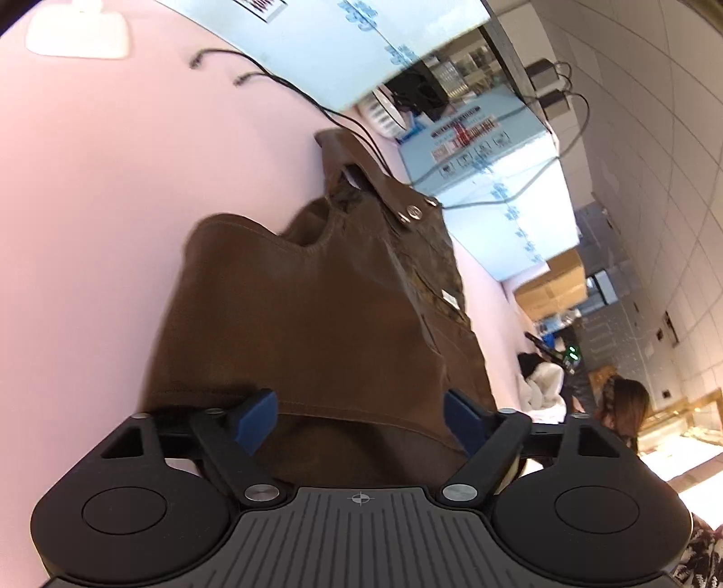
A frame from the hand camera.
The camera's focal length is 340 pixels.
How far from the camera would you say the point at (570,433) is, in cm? 7.7cm
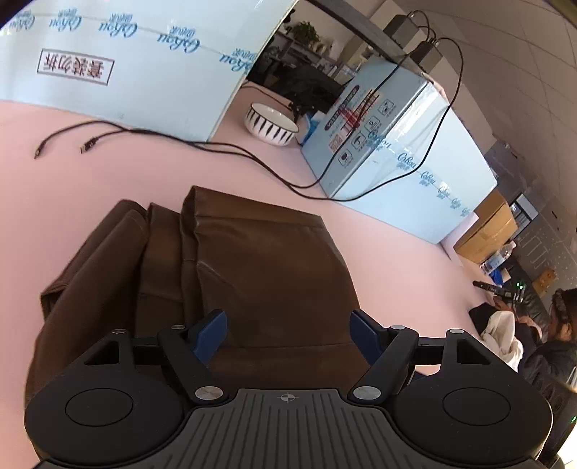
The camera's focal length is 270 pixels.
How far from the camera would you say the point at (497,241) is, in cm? 92.8cm
